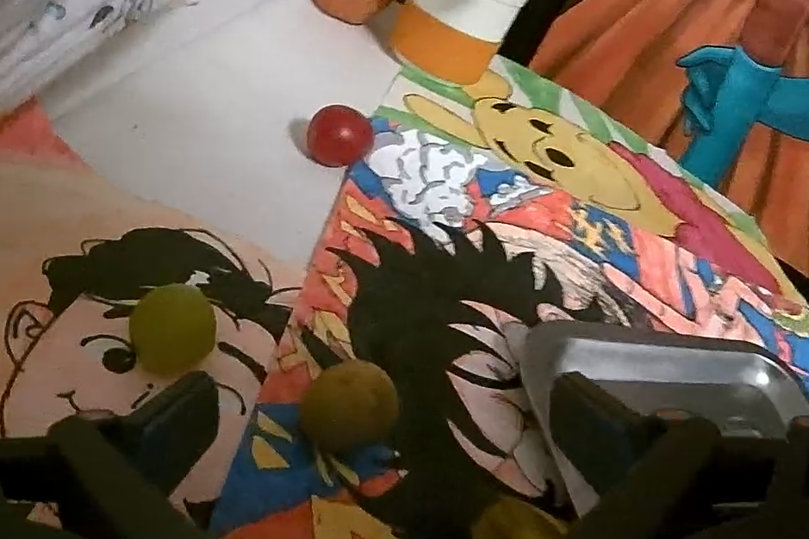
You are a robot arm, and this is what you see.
<question>In the camera image, which way does the gripper travel when it goes straight from the red cherry-like fruit near 338,133 over to the orange-and-white cup: right or left?</question>
<answer>Right</answer>
<question>Would it be wrong to call the orange-and-white cup the smaller one compared with the red cherry-like fruit near 338,133?</question>
<answer>Yes</answer>
<question>To drag a selection box from the center of the orange-and-white cup to the center of the red cherry-like fruit near 338,133 in top-origin pixel coordinates, would the y displacement be negative or positive?</question>
<answer>Positive</answer>
<question>To wedge a folded napkin into the gap between the red cherry-like fruit near 338,133 and the orange-and-white cup, which side of the orange-and-white cup should it go against, from the camera's view: left or right?</question>
<answer>Left</answer>
<question>Reading the photo as a north-up map, which of the red cherry-like fruit near 338,133 or the orange-and-white cup would you reach first when walking in from its northern edge?</question>
<answer>The orange-and-white cup</answer>
